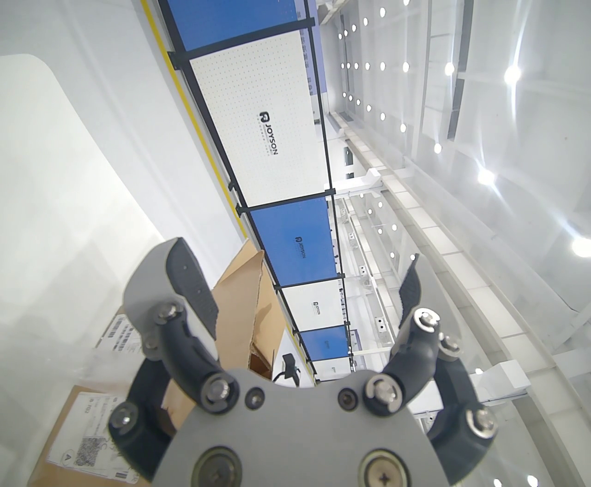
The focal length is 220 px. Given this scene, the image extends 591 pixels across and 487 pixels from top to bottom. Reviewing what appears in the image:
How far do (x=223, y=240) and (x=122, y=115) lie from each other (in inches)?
48.16

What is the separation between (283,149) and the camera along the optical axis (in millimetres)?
2211

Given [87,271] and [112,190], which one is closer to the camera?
[87,271]

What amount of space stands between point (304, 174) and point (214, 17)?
1.450m

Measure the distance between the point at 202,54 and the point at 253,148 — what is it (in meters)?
0.832

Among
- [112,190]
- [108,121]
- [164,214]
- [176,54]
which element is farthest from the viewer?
[176,54]

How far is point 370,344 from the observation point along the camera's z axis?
5.950 meters

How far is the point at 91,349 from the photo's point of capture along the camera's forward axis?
0.285 meters

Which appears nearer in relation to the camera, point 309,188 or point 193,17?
point 193,17

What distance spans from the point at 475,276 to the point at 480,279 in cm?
11.4

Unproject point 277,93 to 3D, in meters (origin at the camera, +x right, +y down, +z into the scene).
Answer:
(-0.216, -1.324, 1.914)

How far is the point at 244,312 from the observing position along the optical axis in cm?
22.0

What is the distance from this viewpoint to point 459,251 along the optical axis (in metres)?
5.357

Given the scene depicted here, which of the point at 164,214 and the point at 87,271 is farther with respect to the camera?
the point at 164,214

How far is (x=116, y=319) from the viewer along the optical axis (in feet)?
1.065

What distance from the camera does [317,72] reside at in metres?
1.860

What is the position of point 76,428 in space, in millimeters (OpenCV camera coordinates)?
(-246, 202, 213)

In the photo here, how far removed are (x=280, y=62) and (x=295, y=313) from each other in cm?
346.2

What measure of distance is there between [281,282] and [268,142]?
6.627 feet

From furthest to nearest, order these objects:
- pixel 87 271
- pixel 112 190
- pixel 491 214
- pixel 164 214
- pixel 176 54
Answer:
pixel 491 214, pixel 176 54, pixel 164 214, pixel 112 190, pixel 87 271

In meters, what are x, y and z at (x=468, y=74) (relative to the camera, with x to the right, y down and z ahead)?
(3.406, -3.474, 4.199)

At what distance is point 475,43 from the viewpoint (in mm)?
3823

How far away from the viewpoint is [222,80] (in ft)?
6.042
